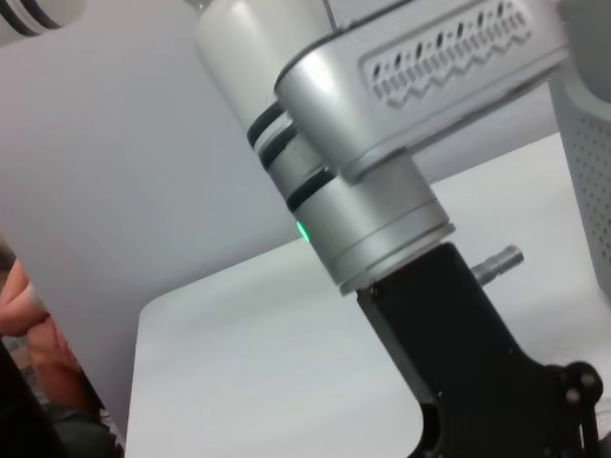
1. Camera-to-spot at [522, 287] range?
~53.4cm.
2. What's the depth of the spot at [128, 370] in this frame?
~78.4cm.
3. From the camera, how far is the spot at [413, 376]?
~28.5cm.
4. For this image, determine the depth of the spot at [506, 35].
~27.4cm.
